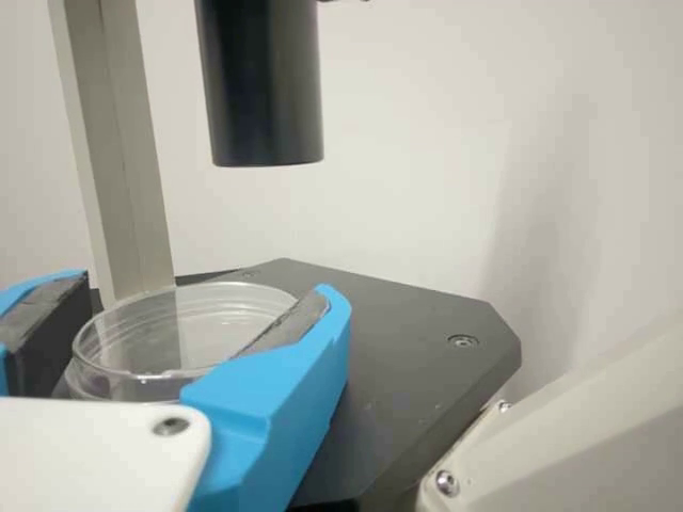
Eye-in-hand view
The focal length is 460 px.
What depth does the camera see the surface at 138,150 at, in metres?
That's 0.267 m.

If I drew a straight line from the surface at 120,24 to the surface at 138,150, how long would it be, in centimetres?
roughly 6.6 cm

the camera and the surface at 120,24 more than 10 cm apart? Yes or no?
Yes

